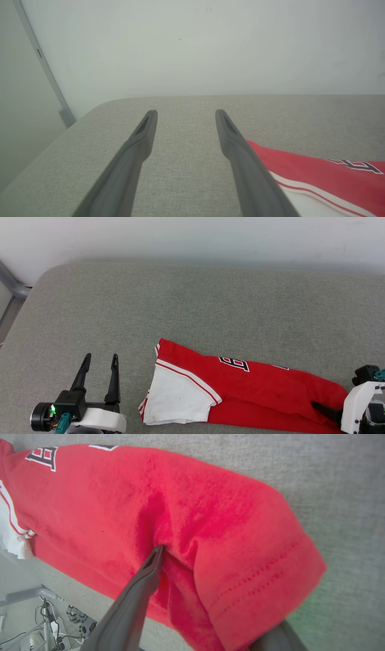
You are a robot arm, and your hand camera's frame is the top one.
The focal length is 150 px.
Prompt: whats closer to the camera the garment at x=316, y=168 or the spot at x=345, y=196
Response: the spot at x=345, y=196

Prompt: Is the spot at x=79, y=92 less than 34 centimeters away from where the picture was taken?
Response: no

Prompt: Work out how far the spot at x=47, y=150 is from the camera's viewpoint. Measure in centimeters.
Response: about 30.9 centimeters

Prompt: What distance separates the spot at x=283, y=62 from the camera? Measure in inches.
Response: about 23.1 inches

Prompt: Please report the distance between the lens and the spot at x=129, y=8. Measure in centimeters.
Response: about 52.6 centimeters

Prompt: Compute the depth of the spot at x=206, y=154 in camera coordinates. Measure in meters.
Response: about 0.262 meters

